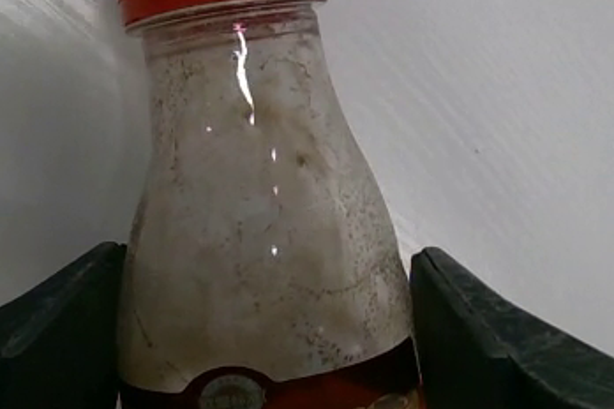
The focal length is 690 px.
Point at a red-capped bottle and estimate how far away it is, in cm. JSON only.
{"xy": [256, 228], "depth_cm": 12.0}
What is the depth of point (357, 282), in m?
0.124
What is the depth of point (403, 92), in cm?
18.3
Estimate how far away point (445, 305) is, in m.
0.114
